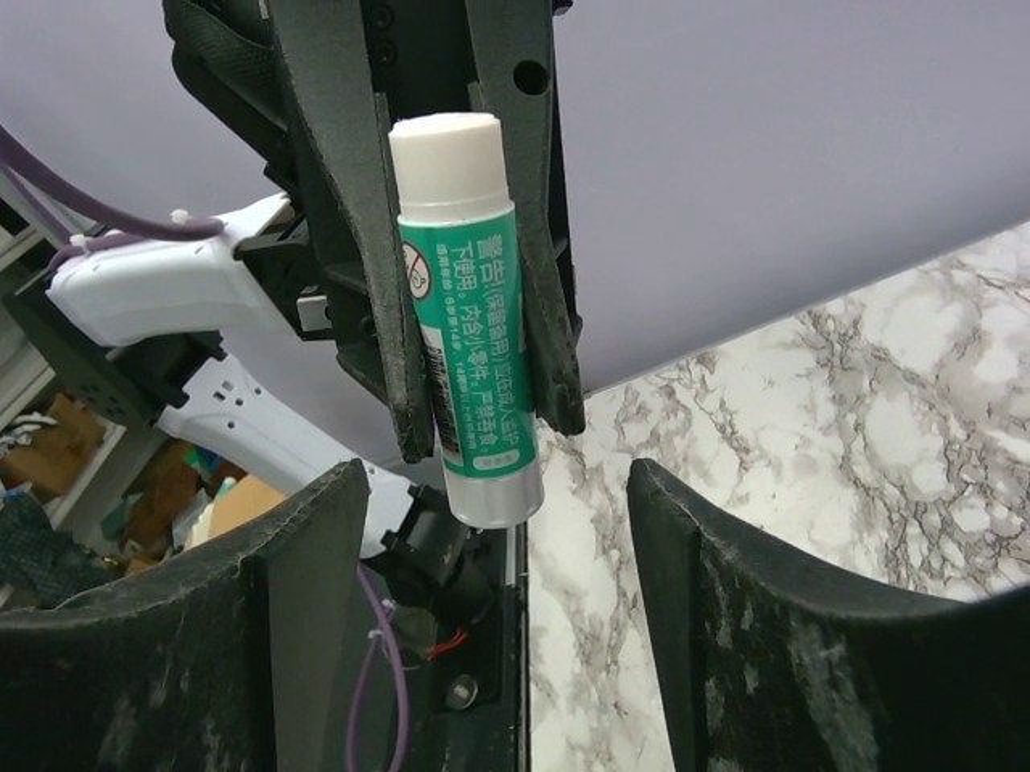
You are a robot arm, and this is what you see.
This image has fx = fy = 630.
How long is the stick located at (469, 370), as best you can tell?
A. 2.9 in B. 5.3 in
A

